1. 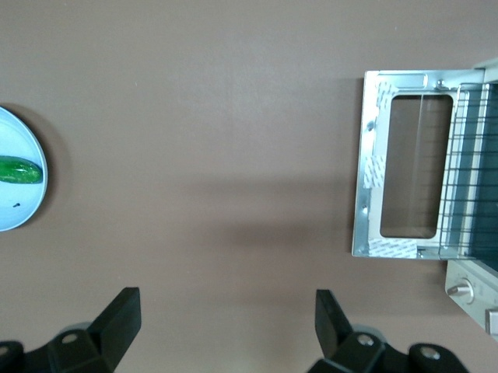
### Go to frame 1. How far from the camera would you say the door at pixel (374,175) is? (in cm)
It's 46.4 centimetres away.

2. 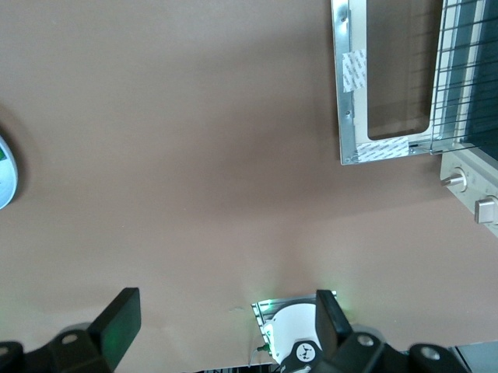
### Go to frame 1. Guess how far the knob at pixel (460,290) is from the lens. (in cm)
Maybe 43.2 centimetres.

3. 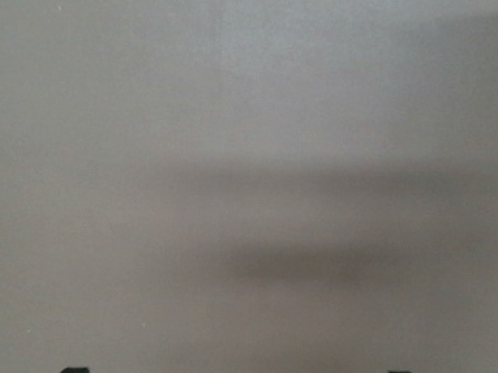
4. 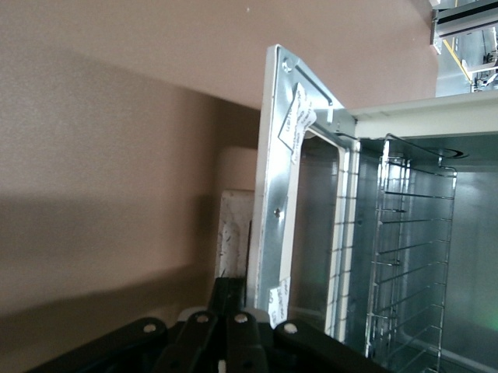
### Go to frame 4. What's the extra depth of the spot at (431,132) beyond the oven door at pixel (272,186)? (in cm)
Around 9.8 centimetres, I think.

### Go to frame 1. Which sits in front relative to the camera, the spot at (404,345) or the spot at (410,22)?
The spot at (410,22) is nearer.

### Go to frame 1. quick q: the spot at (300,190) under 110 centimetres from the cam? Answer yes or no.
yes

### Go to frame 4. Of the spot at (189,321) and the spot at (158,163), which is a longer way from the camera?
I'd go with the spot at (158,163).

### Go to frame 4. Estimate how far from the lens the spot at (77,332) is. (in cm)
It's about 16.1 centimetres away.

